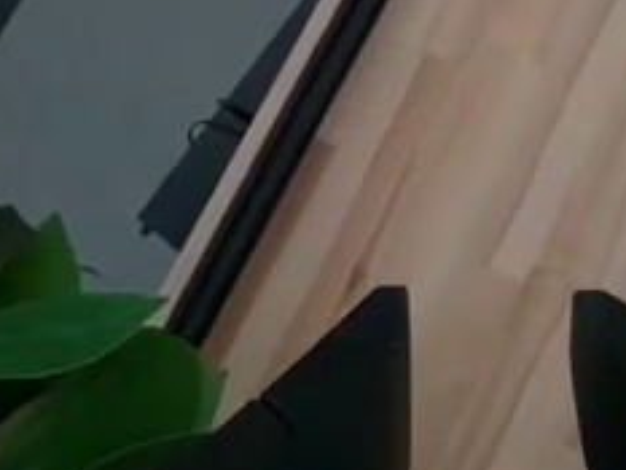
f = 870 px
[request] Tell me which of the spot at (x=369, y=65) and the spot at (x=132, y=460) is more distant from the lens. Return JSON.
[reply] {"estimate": "spot at (x=369, y=65)"}
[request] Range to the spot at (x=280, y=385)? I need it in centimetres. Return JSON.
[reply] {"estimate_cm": 7.9}
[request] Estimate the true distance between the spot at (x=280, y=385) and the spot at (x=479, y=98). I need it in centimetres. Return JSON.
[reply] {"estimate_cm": 45.7}
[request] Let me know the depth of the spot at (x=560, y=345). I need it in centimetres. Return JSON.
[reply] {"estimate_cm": 47.1}
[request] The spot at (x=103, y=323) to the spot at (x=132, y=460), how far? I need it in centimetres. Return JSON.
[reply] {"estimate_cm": 2.4}
